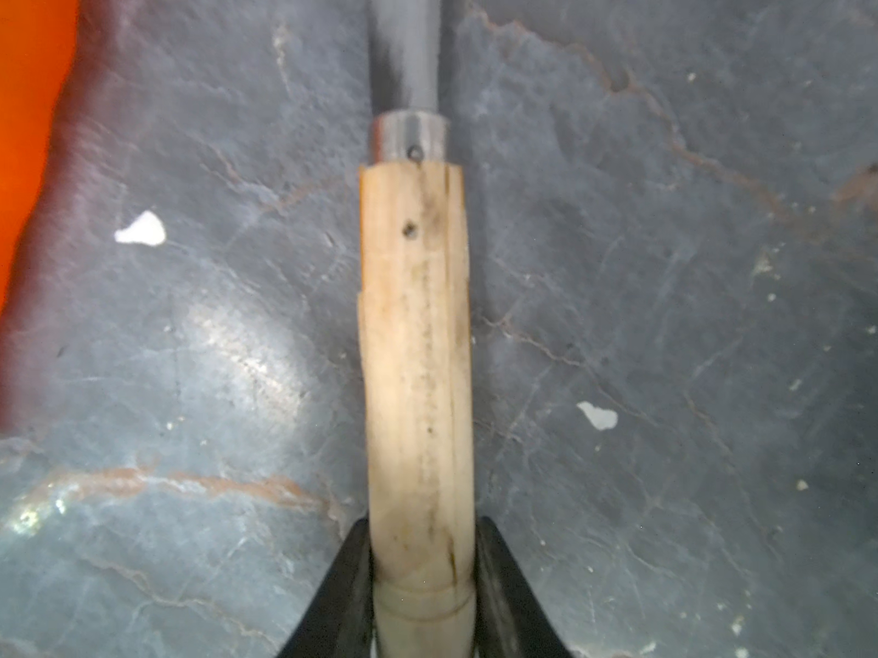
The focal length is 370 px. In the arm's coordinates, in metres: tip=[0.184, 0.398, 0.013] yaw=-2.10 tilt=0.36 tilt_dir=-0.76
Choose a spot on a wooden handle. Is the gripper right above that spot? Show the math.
Wooden handle: pixel (414, 508)
Where the gripper would land: (427, 538)
Offset right in the image ≈ -0.005 m
Offset up in the image ≈ 0.020 m
Image right, in the arm's axes = (cos(yaw), sin(yaw)) = (cos(-2.10), sin(-2.10)) = (-0.505, -0.863)
Image up, in the arm's axes = (-sin(yaw), cos(yaw)) = (0.863, -0.505)
Move = offset right × image right + offset up × image up = -0.005 × (-0.505, -0.863) + 0.020 × (0.863, -0.505) = (0.020, -0.006) m
Target = tip + move = (0.184, 0.398) + (0.020, -0.006) = (0.204, 0.392) m
Length of the move = √(0.020² + (-0.006)²) = 0.021 m
Lined up (within 0.02 m)? 0.021 ≥ 0.02, so no
